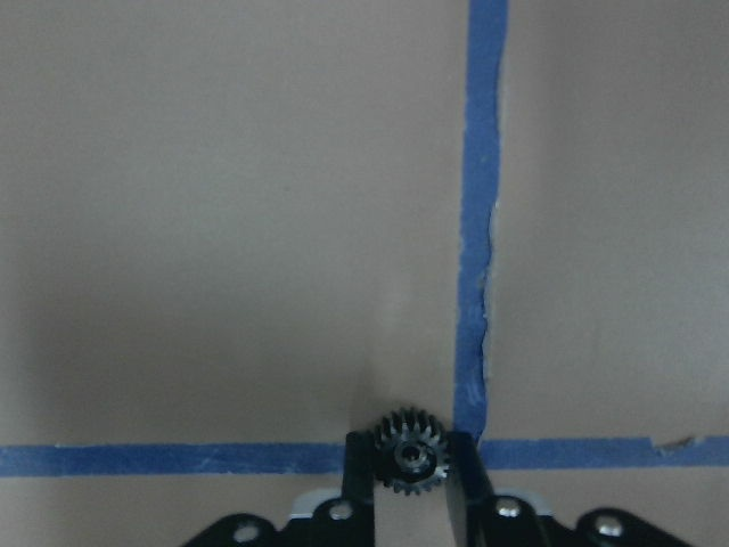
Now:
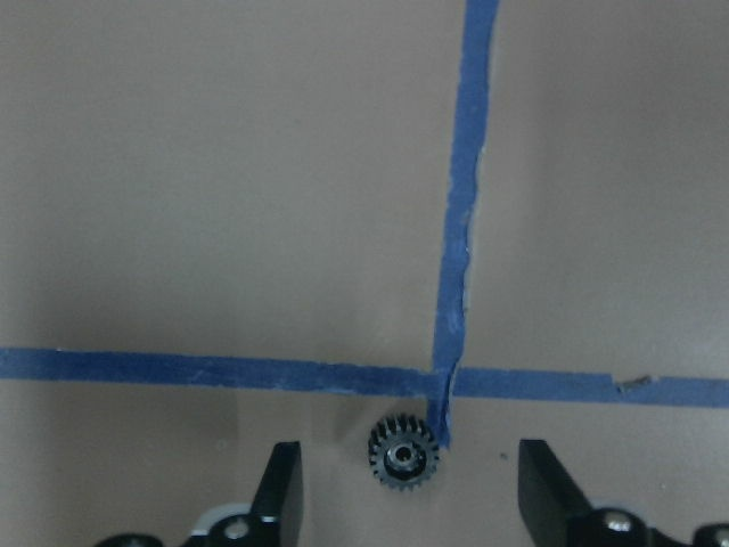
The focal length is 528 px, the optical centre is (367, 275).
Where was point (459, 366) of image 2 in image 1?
[483, 438]
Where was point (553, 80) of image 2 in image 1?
[572, 123]
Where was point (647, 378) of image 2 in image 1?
[691, 440]
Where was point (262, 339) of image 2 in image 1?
[269, 422]
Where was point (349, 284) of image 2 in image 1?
[357, 360]
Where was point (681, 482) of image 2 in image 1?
out of view
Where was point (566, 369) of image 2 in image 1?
[601, 435]
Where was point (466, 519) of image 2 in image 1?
out of view
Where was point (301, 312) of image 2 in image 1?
[308, 393]
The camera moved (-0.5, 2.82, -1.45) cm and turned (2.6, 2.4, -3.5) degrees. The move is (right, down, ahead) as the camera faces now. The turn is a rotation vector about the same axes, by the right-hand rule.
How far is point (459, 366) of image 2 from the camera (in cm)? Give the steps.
In image 1: (483, 438)
Lens distortion: small
Without the rotation = (483, 438) rotated by (-2.6, -2.4, 3.5) degrees = (451, 469)
Shift in y = 469 - 366 = 103 px
Pixels from centre = 469 - 275 = 194 px
Depth = (focal length × move down - pixels from centre × move ahead) / shift = (528 × 2.82 - 194 × (-1.45)) / 103 = (1488.96 - (-281.3)) / 103 = 1770.26 / 103 = 17.2 cm
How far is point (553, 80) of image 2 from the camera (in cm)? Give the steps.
In image 1: (572, 123)
Lens distortion: small
Without the rotation = (572, 123) rotated by (-2.6, -2.4, 3.5) degrees = (553, 162)
Shift in y = 162 - 80 = 82 px
Pixels from centre = 162 - 275 = -113 px
Depth = (focal length × move down - pixels from centre × move ahead) / shift = (528 × 2.82 - (-113) × (-1.45)) / 82 = (1488.96 - 163.85) / 82 = 1325.11 / 82 = 16.2 cm
